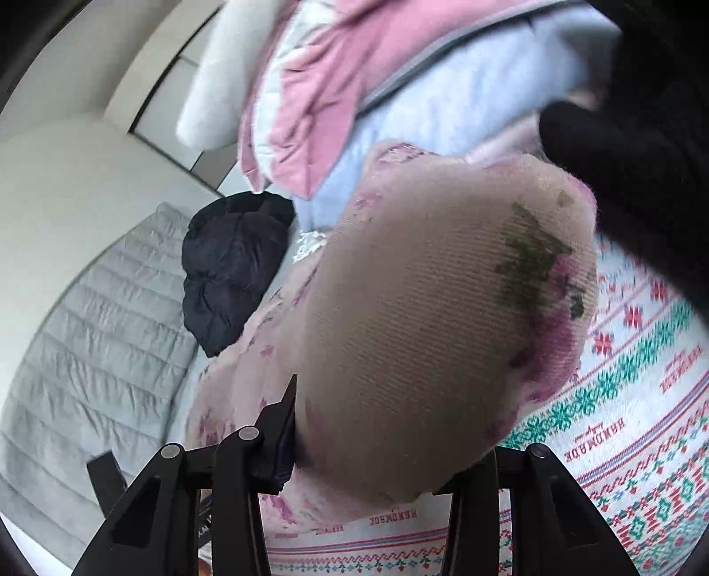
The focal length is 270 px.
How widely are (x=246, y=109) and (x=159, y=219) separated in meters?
1.265

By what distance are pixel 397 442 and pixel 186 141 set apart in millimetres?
532

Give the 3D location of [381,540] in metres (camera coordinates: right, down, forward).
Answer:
(0.019, 0.166, 0.141)

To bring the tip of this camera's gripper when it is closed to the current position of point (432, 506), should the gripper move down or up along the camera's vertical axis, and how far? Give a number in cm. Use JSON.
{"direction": "down", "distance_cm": 9.4}

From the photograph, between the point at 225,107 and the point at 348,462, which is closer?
the point at 348,462

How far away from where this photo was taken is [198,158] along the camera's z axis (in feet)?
5.451

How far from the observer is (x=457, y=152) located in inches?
10.77

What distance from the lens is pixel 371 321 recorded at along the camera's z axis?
74 millimetres

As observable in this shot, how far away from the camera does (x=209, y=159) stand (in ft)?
5.472

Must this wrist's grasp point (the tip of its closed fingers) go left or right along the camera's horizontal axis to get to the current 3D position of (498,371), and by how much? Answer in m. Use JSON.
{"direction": "right", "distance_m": 0.031}

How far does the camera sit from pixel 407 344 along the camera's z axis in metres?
0.066

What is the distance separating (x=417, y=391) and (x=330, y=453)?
0.138 ft

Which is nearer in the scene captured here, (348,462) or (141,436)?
(348,462)

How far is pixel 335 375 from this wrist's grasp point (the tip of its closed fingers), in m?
0.052

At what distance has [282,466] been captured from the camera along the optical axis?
0.228 ft

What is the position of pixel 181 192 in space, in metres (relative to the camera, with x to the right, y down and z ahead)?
(-1.273, -0.846, 1.574)

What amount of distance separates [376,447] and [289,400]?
0.042 m

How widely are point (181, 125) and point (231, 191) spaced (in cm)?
176.6

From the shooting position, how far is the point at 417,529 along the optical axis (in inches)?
5.30

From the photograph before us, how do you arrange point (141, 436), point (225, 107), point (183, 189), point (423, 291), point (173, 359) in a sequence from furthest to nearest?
point (183, 189)
point (173, 359)
point (141, 436)
point (225, 107)
point (423, 291)

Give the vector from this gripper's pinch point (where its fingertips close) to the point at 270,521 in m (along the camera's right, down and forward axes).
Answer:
(-0.060, 0.111, 0.010)

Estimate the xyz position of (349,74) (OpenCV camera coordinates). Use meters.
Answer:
(-0.007, -0.263, 0.224)

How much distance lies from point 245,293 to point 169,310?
0.555m

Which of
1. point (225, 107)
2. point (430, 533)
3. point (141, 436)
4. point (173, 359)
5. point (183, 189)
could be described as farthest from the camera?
point (183, 189)

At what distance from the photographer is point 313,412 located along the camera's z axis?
8.6cm

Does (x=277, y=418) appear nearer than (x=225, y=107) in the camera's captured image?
Yes

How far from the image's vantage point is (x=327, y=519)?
0.109m
